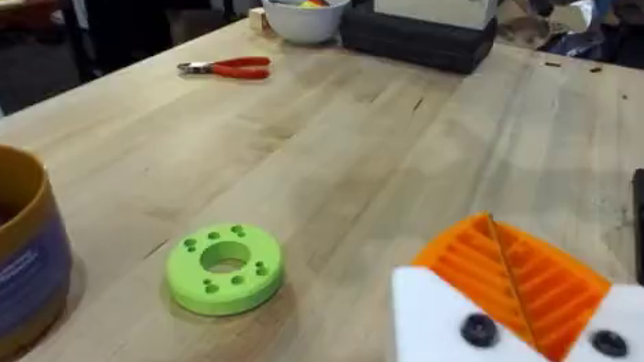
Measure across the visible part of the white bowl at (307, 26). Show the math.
True size ≈ 12.4 cm
Opposite edges: (266, 14), (341, 14)
Apparent size = 341 - 266 = 75 px
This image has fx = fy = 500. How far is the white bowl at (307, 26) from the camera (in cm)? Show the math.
Distance from the camera = focal length × true size / apparent size = 500 × 12.4 / 75 = 82.7 cm
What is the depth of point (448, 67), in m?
0.796
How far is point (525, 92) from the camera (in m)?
0.748
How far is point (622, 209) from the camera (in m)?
0.513
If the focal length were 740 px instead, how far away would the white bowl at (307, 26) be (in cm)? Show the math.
Distance from the camera = focal length × true size / apparent size = 740 × 12.4 / 75 = 122.3 cm
